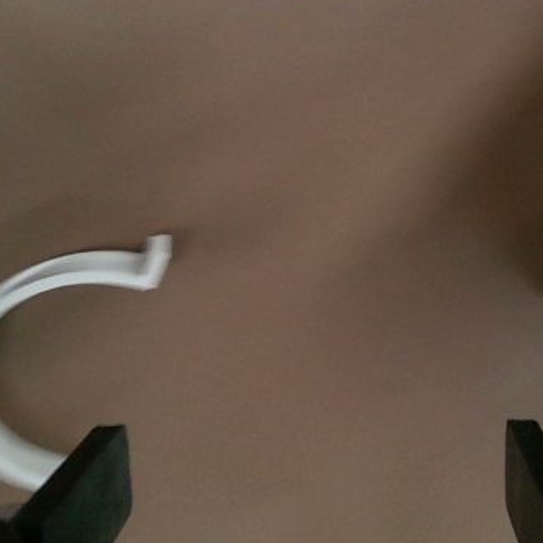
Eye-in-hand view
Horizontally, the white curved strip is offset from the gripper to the left.
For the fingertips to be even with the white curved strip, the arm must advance 0.219m.
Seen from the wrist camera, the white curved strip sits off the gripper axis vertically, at 0.127m down.
